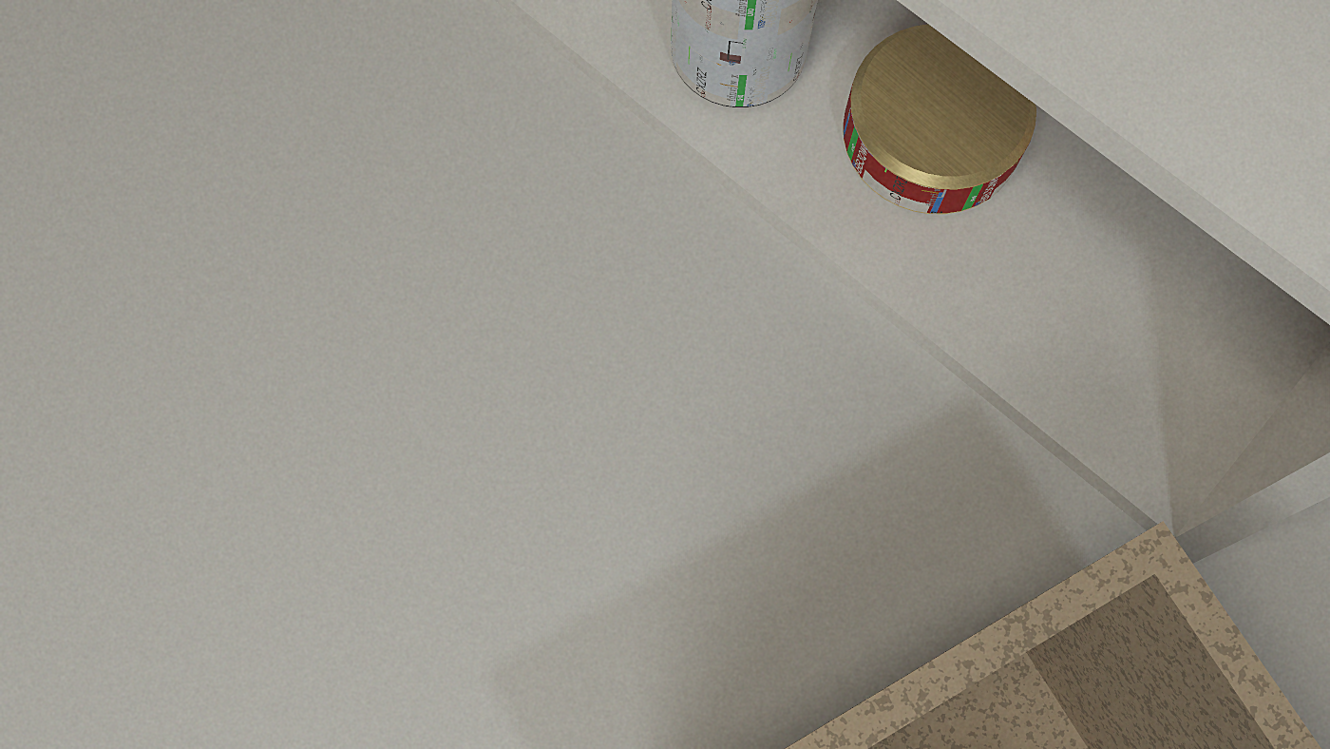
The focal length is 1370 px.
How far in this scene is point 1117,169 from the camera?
64.9 centimetres

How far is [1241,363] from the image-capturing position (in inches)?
24.38

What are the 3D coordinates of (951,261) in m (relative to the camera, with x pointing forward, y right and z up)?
(0.634, 0.133, 0.052)

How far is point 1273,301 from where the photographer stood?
0.629 metres

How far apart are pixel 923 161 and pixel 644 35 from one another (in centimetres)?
15.6

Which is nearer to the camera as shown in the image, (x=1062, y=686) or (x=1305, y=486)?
(x=1305, y=486)

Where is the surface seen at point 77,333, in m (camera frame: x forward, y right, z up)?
(0.633, -0.272, 0.019)

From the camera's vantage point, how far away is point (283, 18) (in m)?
0.687

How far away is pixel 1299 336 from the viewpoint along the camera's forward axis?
62.4 cm

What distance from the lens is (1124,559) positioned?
433mm

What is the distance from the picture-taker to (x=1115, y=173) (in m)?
0.649

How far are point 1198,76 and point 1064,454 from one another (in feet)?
0.760

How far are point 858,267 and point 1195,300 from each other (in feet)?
0.510

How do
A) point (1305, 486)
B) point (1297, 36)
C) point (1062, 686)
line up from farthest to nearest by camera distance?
point (1062, 686) > point (1305, 486) > point (1297, 36)

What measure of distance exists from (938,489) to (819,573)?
6.7cm

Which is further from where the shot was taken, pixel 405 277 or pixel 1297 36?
pixel 405 277

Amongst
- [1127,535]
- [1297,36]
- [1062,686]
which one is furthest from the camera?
[1127,535]

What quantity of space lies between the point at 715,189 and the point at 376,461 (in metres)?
0.206

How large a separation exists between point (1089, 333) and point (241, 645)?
15.80 inches

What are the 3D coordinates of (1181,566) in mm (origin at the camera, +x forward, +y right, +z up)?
(432, 163, -61)

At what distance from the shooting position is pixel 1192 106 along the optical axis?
414 millimetres

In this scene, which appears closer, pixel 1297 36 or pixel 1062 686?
pixel 1297 36

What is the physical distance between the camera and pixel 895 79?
0.624 meters
